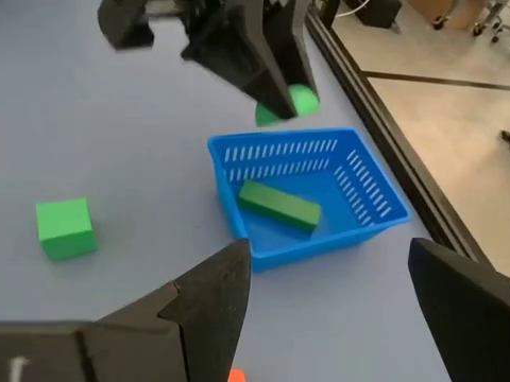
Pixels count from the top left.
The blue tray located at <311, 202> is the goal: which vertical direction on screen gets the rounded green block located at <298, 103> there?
Down
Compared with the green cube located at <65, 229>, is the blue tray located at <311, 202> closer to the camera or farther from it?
Farther
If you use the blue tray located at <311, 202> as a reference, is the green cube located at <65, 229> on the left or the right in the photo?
Left
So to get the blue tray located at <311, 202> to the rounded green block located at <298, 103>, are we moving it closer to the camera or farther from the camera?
Closer
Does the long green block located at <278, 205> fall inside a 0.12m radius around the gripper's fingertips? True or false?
False
